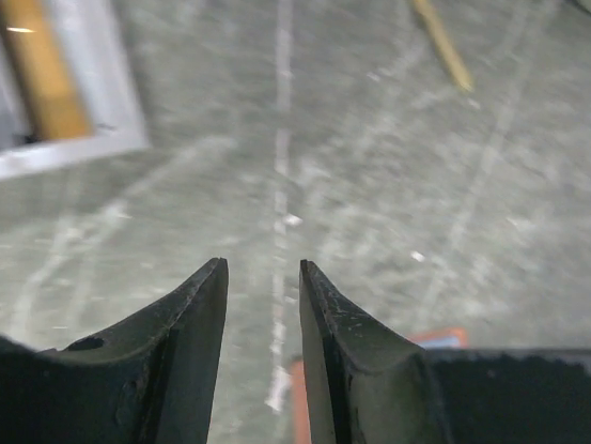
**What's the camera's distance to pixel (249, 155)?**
0.290 meters

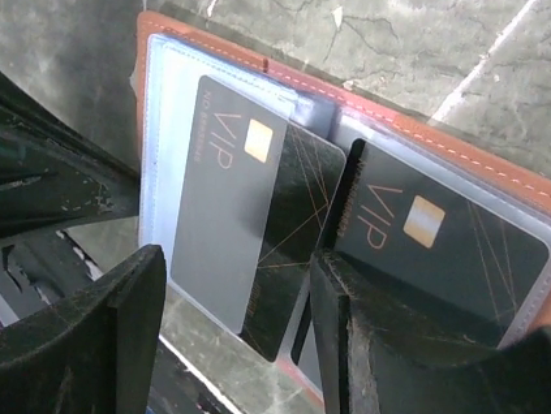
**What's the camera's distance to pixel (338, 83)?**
0.137 meters

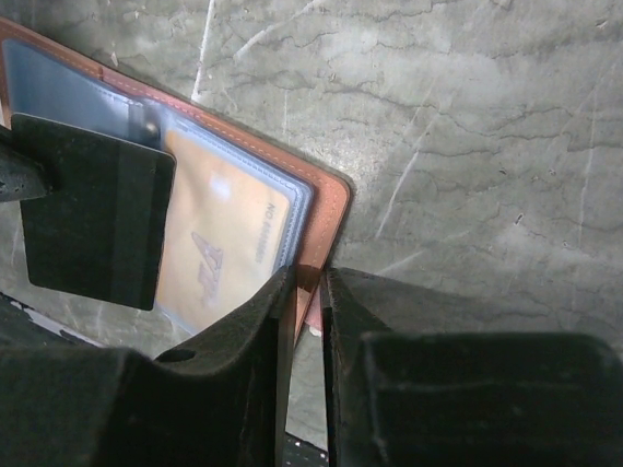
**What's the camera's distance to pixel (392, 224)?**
0.133 meters

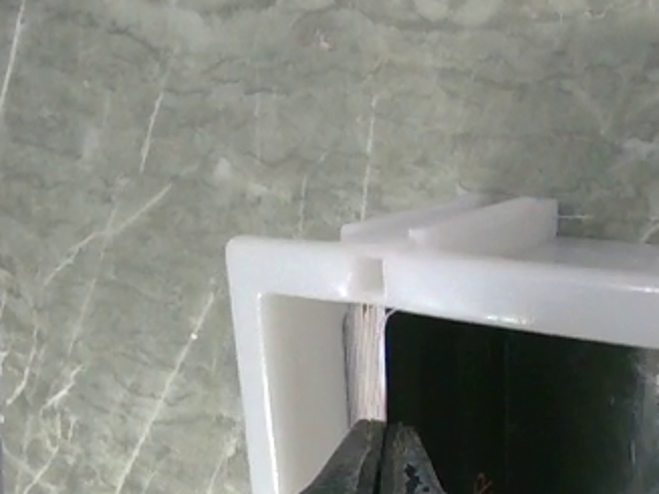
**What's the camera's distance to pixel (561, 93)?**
0.194 meters

